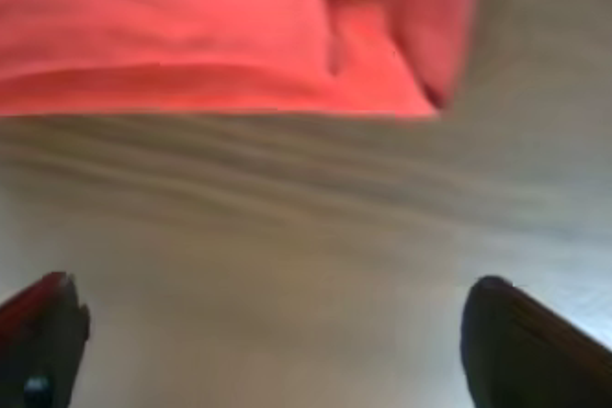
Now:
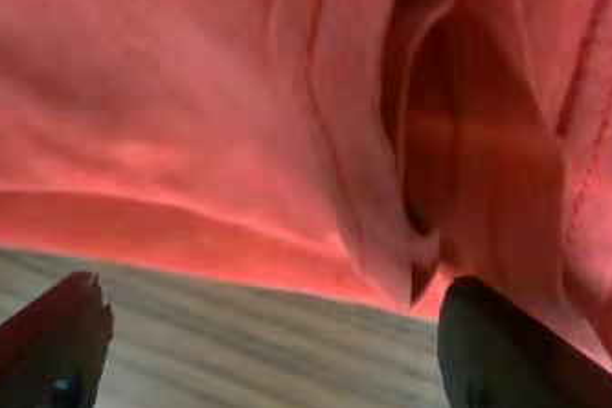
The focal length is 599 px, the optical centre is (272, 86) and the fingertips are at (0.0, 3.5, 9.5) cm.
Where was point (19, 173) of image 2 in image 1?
[99, 55]
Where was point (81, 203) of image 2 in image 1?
[135, 73]
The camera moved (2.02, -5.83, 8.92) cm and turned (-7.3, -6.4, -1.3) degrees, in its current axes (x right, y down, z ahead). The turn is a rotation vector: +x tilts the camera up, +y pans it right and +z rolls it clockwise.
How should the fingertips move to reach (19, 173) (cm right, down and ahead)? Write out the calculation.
In image 1: (99, 55)
Lens distortion: small
Corrected for the turn = (99, 55) rotated by (7.3, 6.4, 1.3) degrees = (169, -24)
Shift in y = -24 - 173 = -197 px
Pixels from centre = -24 - 86 = -110 px
Depth = (focal length × move down - pixels from centre × move ahead) / shift = (599 × (-5.83) - (-110) × 8.92) / (-197) = (-3492.17 - (-981.2)) / (-197) = -2510.97 / (-197) = 12.7 cm
Right of the camera = (x - centre x) × depth / focal length = (19 - 272) × 12.7 / 599 = -5.4 cm
Down from the camera = (y - centre y) × depth / focal length = (173 - 86) × 12.7 / 599 = 1.8 cm
Offset = (right, down, depth) - fingertips = (-5.4, 1.8, 12.7) - (0.0, 3.5, 9.5) = (-5.4, -1.7, 3.2) cm
Would the fingertips close on that exact spot? no
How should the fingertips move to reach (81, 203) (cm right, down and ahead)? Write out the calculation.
In image 1: (135, 73)
Lens distortion: small
Corrected for the turn = (135, 73) rotated by (7.3, 6.4, 1.3) degrees = (204, -5)
Shift in y = -5 - 203 = -208 px
Pixels from centre = -5 - 86 = -91 px
Depth = (focal length × move down - pixels from centre × move ahead) / shift = (599 × (-5.83) - (-91) × 8.92) / (-208) = (-3492.17 - (-811.72)) / (-208) = -2680.45 / (-208) = 12.9 cm
Right of the camera = (x - centre x) × depth / focal length = (81 - 272) × 12.9 / 599 = -4.1 cm
Down from the camera = (y - centre y) × depth / focal length = (203 - 86) × 12.9 / 599 = 2.5 cm
Offset = (right, down, depth) - fingertips = (-4.1, 2.5, 12.9) - (0.0, 3.5, 9.5) = (-4.1, -1.0, 3.4) cm
Would the fingertips close on that exact spot? no
